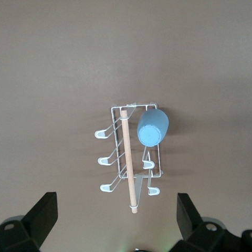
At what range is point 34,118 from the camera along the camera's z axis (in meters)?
0.665

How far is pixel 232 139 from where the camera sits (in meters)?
0.580

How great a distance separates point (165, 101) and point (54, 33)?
37.9 centimetres

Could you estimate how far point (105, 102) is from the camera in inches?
24.23

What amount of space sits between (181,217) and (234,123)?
0.513 metres

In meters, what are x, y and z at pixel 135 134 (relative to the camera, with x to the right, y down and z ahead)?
(0.028, 0.025, 0.623)

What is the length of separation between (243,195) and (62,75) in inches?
26.28

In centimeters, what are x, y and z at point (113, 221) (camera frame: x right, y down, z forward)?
(-4.5, 33.6, 71.2)

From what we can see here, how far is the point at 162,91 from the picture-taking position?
58.1 centimetres

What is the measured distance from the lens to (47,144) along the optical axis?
681 mm

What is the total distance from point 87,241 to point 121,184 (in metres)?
0.280

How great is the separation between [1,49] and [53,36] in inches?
6.95

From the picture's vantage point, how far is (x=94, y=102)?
2.038 ft

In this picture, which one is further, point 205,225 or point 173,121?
point 173,121

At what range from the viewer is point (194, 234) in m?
0.100

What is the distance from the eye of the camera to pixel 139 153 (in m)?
0.637

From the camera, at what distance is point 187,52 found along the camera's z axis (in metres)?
0.546

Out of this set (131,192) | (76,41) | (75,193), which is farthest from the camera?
(75,193)

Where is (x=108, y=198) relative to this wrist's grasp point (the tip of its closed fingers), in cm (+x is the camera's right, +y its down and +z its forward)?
(-5.1, 18.3, 52.9)

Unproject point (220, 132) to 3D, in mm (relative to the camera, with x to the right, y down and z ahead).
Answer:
(274, 18, 581)

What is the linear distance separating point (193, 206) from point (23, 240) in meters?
0.095

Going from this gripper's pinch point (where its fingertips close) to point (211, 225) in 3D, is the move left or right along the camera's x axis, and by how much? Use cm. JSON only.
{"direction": "right", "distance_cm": 5.2}

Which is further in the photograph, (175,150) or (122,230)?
(122,230)

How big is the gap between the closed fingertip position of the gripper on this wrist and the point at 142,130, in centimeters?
29.4

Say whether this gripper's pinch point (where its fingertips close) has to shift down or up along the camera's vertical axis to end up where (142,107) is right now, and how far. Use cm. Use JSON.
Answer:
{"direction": "up", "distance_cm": 11.9}

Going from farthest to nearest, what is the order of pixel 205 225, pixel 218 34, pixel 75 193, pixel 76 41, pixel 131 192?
pixel 75 193 > pixel 76 41 > pixel 218 34 > pixel 131 192 > pixel 205 225

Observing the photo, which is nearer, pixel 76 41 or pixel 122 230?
pixel 76 41
